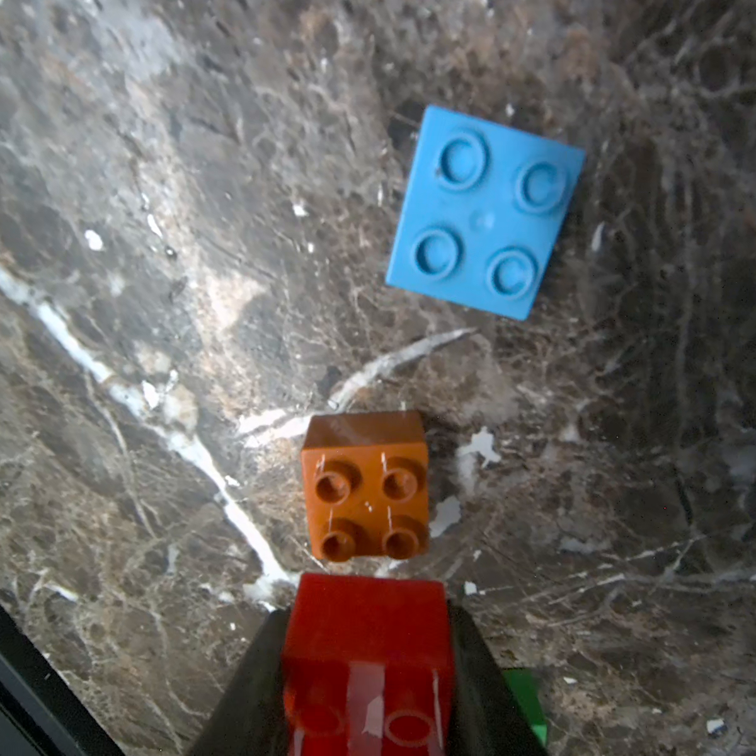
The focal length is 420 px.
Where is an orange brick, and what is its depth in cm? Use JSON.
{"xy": [367, 450], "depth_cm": 10.6}
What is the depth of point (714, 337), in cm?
11.2
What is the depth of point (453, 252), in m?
0.085
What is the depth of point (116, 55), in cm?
9.4
